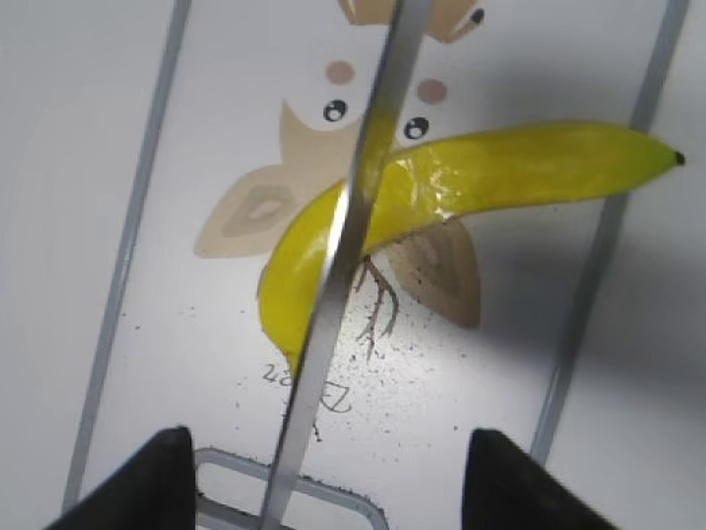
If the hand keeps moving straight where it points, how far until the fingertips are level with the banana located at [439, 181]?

16.3 cm

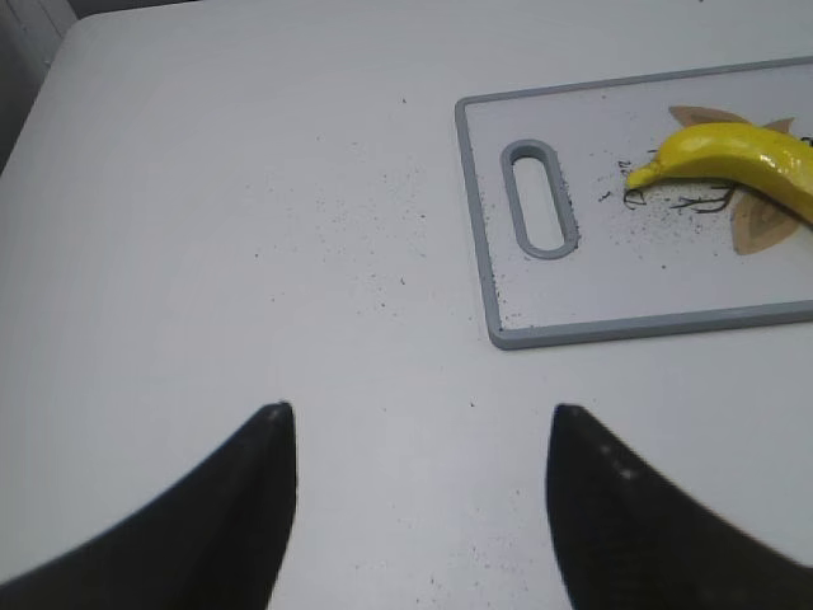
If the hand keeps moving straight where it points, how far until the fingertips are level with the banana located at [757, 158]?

30.2 cm

